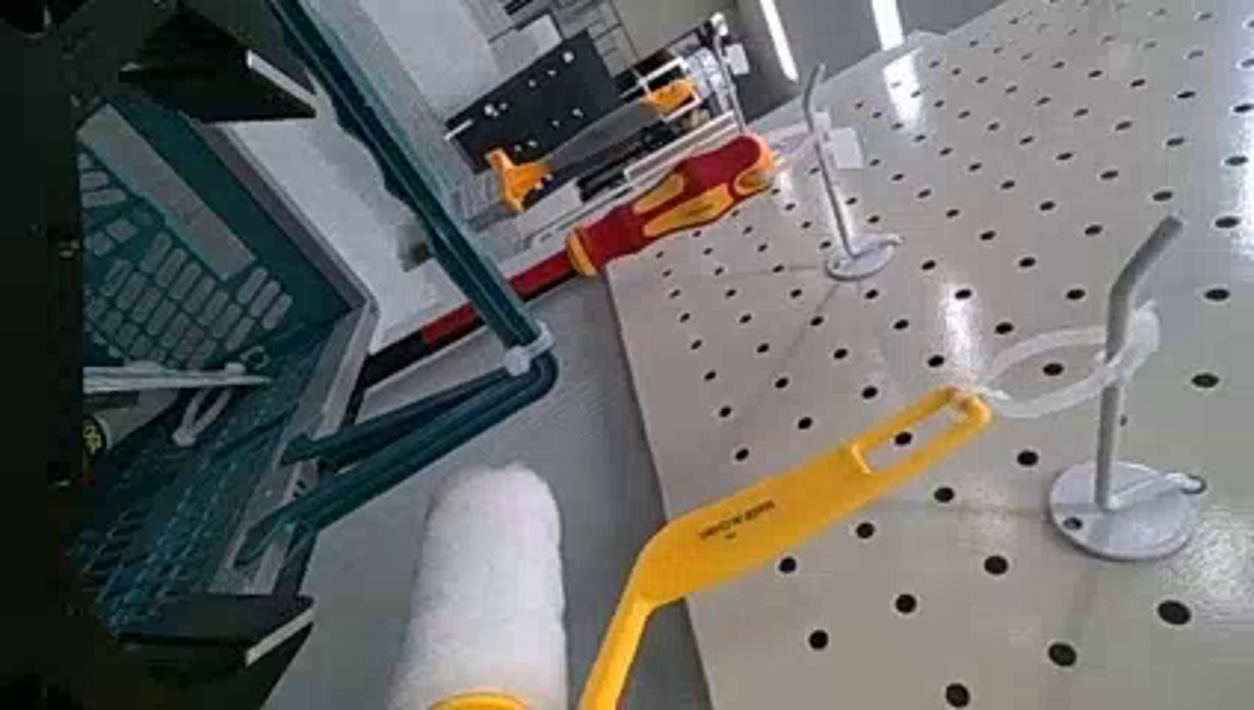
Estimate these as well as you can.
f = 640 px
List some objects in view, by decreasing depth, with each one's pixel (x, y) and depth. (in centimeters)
1. orange handled tool: [498, 193], 44.3 cm
2. white zip tie: [193, 421], 33.7 cm
3. metal pegboard hook: [853, 264], 32.5 cm
4. green plastic basket: [196, 258], 32.1 cm
5. orange handled tool: [705, 187], 28.1 cm
6. white zip tie: [519, 359], 20.6 cm
7. metal pegboard hook: [1110, 507], 18.3 cm
8. yellow paint roller: [717, 542], 15.9 cm
9. white zip tie: [1143, 338], 13.9 cm

